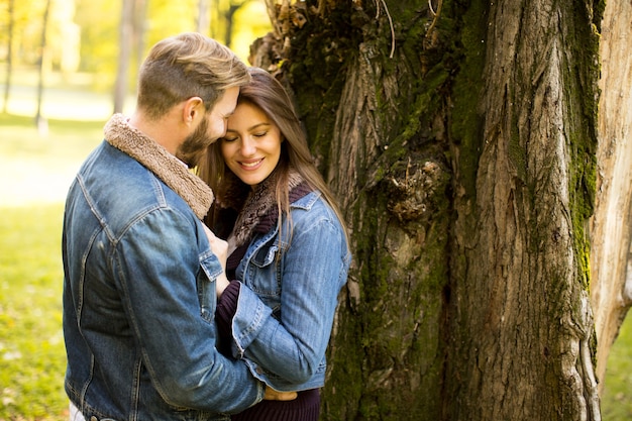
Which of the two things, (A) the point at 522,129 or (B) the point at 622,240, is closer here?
(A) the point at 522,129

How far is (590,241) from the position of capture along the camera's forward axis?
303cm

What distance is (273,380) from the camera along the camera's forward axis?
2371 mm

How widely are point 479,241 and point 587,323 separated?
0.59 metres

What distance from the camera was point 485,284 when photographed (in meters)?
2.88

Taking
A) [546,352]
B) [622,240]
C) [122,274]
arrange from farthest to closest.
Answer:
[622,240] → [546,352] → [122,274]

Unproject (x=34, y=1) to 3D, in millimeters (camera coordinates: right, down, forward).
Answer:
(-11486, -8537, 24812)

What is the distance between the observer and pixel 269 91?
102 inches

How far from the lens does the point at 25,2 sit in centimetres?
2417

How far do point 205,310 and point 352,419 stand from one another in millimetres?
1342

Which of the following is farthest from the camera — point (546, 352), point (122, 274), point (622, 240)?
point (622, 240)

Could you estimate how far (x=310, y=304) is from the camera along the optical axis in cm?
228

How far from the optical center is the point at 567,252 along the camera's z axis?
8.57 ft

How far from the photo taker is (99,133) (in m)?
27.9

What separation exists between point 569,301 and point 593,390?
0.39 m

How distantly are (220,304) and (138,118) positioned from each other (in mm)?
746

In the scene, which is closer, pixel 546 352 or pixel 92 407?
pixel 92 407

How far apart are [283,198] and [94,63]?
45.5 metres

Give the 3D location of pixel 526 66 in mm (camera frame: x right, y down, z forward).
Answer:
(926, -635, 2672)

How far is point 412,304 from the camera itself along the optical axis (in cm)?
304

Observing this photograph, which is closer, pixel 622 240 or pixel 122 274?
pixel 122 274

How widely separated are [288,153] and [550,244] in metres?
1.22

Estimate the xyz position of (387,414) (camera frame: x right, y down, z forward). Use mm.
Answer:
(364, 1043, 3105)
